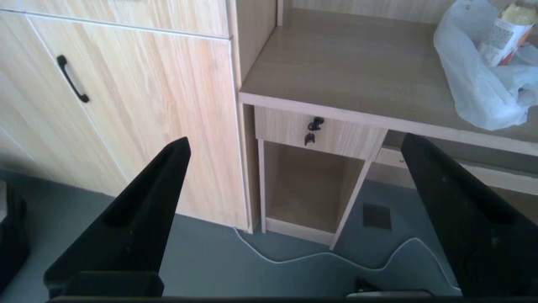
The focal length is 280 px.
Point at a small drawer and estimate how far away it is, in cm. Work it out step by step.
Pixel: (348, 139)
Endpoints: (256, 122), (380, 145)
Apparent size = √((380 - 256)² + (145 - 122)²) = 126 px
Real size ≈ 28.7 cm
Distance from the camera = focal length × real size / apparent size = 280 × 28.7 / 126 = 63.8 cm
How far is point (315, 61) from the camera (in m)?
0.66
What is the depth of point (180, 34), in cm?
51.1
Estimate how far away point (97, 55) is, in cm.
59.1
